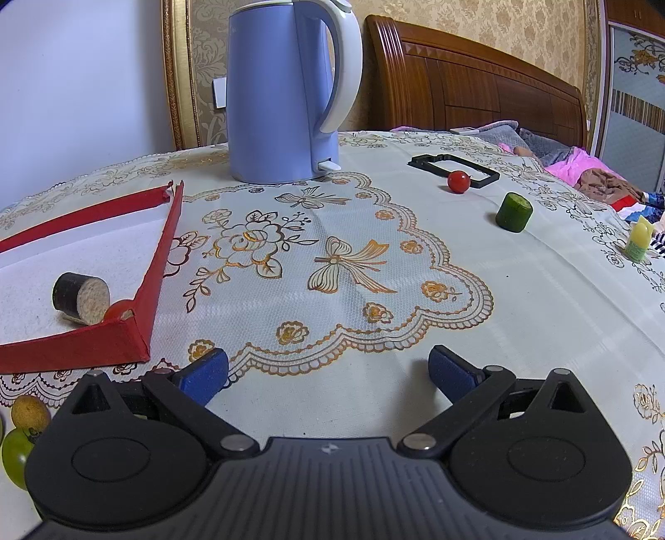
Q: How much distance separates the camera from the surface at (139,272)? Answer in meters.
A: 0.215m
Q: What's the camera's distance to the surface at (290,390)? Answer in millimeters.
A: 142mm
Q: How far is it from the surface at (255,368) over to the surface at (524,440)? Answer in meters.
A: 0.130m
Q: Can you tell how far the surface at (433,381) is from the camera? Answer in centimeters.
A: 13.6cm
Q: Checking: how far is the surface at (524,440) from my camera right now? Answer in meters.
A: 0.049m
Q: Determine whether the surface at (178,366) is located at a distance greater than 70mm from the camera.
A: Yes
